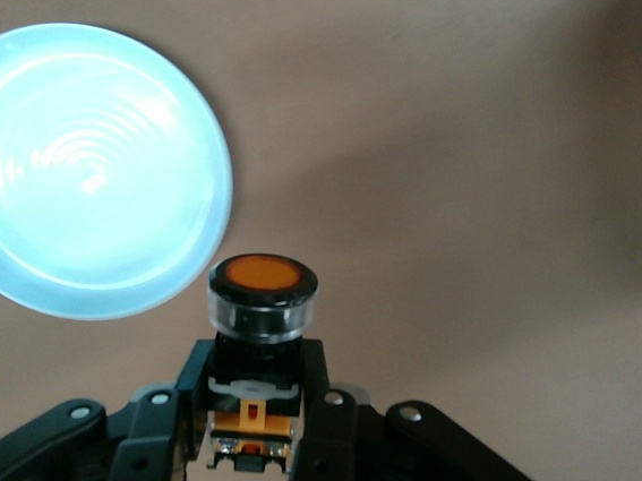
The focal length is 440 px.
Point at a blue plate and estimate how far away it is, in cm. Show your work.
Pixel: (75, 163)
Endpoints: (75, 25), (75, 318)
Size in the image = 318 - 25 = 293 px
Physical size ≈ 18.5 cm
Depth = focal length × physical size / size in the image = 440 × 18.5 / 293 = 27.8 cm
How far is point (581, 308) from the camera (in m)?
0.353
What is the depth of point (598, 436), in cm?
39.0
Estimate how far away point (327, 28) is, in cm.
27.9
